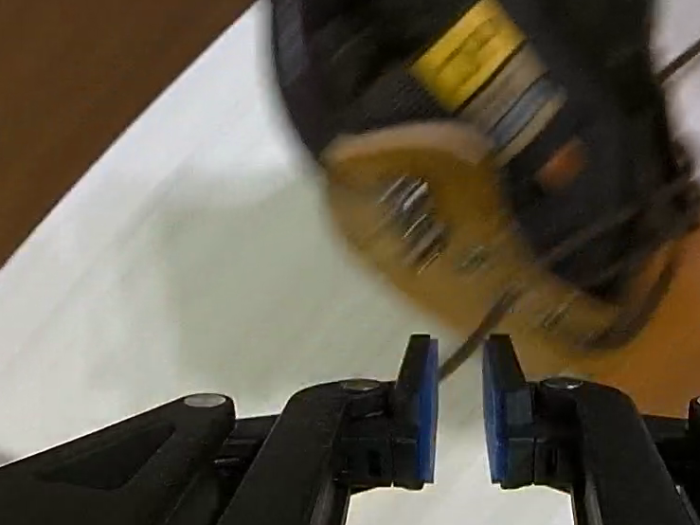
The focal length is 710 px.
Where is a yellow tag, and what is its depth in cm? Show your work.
Pixel: (481, 40)
Endpoints: (429, 91), (508, 16)
Apparent size = sqrt((508 - 429)**2 + (91 - 16)**2) = 109 px
Real size ~ 3.3 cm
Depth = focal length * real size / apparent size = 710 * 3.3 / 109 = 21.5 cm
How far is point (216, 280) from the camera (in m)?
0.36
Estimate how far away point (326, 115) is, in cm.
21.6
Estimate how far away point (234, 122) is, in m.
0.40
